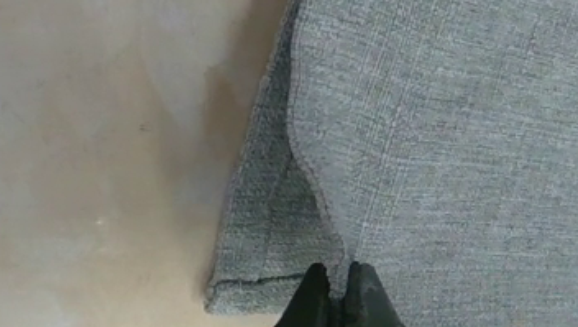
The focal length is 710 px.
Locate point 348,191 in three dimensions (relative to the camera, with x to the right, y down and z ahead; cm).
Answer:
(1.4, 0.6, 16.0)

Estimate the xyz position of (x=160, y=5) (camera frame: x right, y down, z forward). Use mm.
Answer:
(-23, -28, 131)

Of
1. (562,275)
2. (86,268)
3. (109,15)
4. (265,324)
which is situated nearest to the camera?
(109,15)

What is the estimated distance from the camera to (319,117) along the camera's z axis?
0.150 meters

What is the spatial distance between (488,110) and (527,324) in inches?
2.85

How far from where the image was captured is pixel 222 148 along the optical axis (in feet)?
0.489

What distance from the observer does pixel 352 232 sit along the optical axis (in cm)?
16.4

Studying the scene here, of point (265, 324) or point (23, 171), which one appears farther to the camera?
point (265, 324)

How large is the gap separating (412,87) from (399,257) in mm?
43

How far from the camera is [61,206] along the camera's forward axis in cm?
14.2

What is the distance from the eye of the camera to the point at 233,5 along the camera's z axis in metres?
0.136

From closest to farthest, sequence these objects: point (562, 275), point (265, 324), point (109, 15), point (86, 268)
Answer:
point (109, 15)
point (86, 268)
point (265, 324)
point (562, 275)

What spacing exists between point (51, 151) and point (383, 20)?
0.070 meters

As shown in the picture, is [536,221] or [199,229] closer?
[199,229]

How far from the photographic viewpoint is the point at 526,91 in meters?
0.166

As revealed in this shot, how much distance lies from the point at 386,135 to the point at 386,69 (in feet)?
0.050

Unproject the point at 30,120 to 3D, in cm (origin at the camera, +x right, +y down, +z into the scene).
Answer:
(-4.7, -0.8, 13.3)

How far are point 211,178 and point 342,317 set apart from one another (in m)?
0.050

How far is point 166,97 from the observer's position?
140mm

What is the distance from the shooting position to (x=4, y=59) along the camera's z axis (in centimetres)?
12.6

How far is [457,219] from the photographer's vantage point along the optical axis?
0.174 meters

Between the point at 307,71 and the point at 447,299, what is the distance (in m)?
0.077
